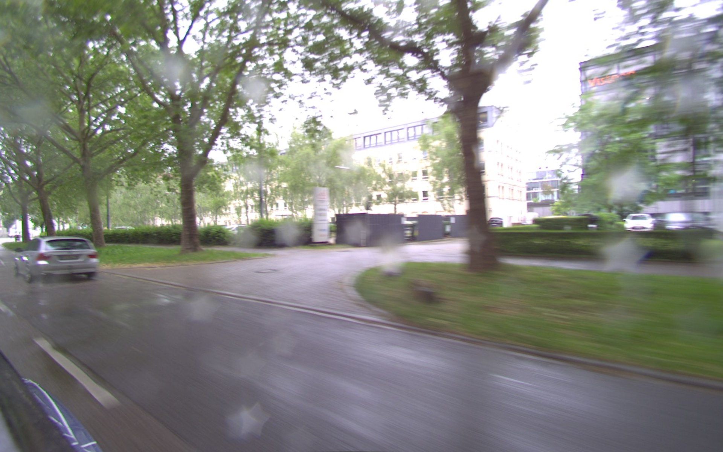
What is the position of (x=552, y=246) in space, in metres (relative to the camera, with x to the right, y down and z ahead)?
(6.62, 0.72, 12.63)

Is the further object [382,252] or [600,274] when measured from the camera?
[382,252]

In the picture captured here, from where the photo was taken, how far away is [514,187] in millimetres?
67694

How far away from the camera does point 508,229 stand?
43129 millimetres

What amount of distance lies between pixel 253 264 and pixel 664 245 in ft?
42.5

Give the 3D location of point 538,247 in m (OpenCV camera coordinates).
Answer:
(6.28, 0.77, 12.91)

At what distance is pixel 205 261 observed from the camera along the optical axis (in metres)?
15.4

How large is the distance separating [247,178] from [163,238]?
19096mm

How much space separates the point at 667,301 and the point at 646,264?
4.38 meters

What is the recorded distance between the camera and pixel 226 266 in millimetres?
13858

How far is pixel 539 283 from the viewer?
24.4ft

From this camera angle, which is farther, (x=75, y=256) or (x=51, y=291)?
(x=75, y=256)

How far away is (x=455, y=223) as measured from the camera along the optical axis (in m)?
30.3

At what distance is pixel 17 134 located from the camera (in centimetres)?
3751

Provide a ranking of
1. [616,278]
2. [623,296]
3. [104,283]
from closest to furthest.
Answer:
[623,296]
[616,278]
[104,283]

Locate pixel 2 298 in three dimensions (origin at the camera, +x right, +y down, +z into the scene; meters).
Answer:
(-7.75, 1.58, 8.25)

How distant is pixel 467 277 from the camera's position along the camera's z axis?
323 inches

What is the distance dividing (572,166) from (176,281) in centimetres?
3892

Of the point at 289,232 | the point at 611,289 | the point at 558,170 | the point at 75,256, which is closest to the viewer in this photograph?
the point at 611,289

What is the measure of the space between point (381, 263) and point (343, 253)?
4604 millimetres

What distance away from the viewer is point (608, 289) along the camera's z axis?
21.4 feet

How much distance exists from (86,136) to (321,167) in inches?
908

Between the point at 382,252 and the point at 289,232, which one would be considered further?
the point at 289,232
